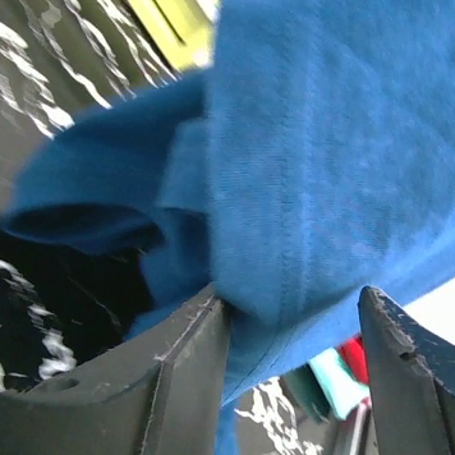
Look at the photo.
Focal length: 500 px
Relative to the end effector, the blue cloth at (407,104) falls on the right.
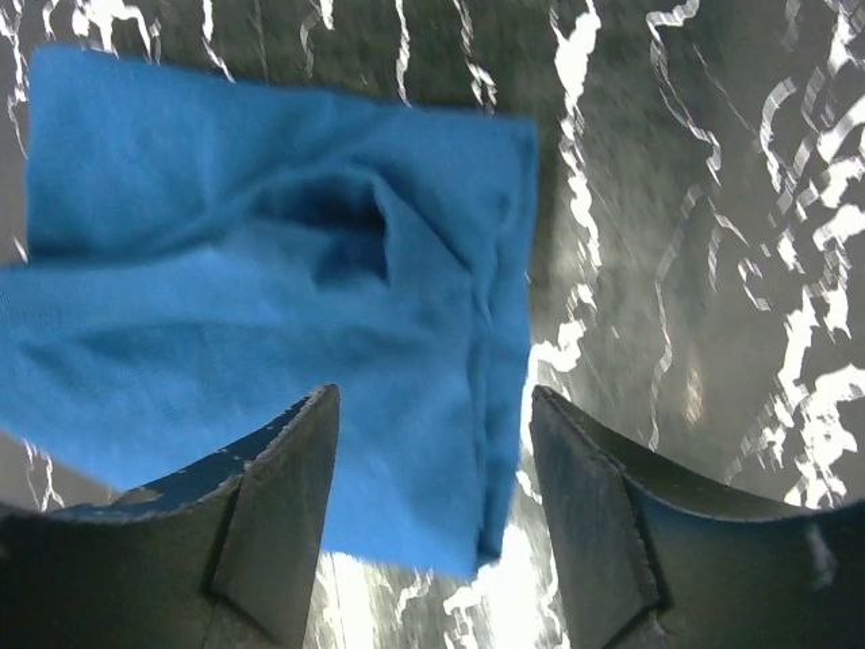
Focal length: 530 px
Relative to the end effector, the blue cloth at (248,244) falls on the left.
